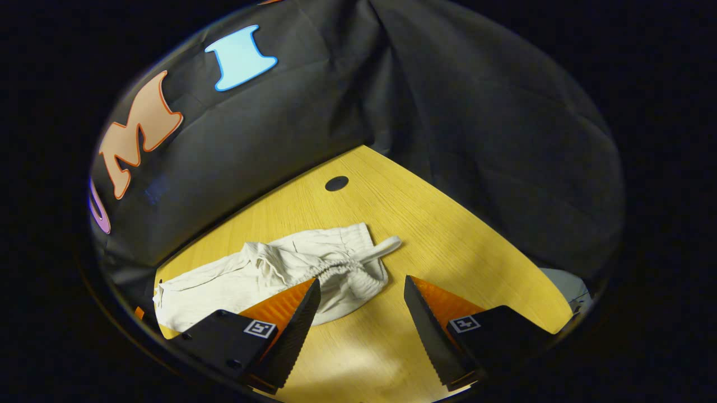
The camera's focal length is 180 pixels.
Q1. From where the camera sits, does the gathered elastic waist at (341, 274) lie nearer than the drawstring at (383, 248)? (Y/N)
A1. Y

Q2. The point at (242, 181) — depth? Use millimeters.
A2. 395 mm

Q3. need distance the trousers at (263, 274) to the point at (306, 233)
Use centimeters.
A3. 10.9 cm

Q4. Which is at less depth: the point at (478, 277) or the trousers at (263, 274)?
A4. the point at (478, 277)

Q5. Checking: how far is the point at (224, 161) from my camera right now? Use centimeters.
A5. 34.0 cm

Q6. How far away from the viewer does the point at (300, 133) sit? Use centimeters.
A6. 40.5 cm

